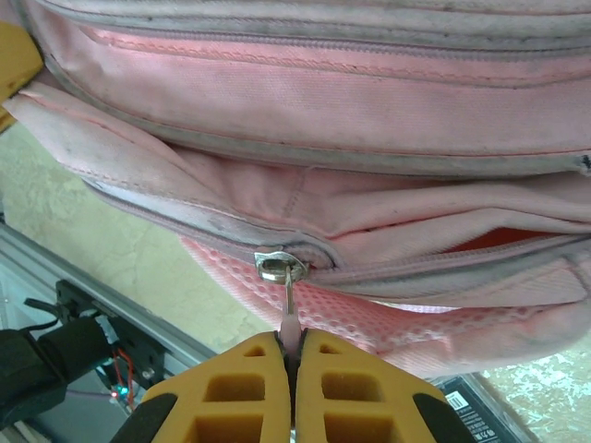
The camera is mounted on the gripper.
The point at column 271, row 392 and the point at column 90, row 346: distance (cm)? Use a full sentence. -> Taking depth into account, the point at column 271, row 392 and the point at column 90, row 346 are 42.3 cm apart.
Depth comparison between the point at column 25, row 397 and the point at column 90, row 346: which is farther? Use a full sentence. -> Looking at the point at column 25, row 397 and the point at column 90, row 346, the one further back is the point at column 90, row 346.
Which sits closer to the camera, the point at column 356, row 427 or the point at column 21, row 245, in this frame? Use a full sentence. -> Between the point at column 356, row 427 and the point at column 21, row 245, the one closer to the camera is the point at column 356, row 427.
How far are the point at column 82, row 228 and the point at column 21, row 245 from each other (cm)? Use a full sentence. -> The straight-line distance between the point at column 82, row 228 and the point at column 21, row 245 is 19.4 cm.
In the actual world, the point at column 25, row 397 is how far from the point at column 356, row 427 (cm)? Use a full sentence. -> Measured in 3D, the distance from the point at column 25, row 397 to the point at column 356, row 427 is 39.6 cm.
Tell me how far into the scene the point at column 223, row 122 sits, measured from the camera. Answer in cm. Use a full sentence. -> From the look of it, the point at column 223, row 122 is 11.7 cm from the camera.
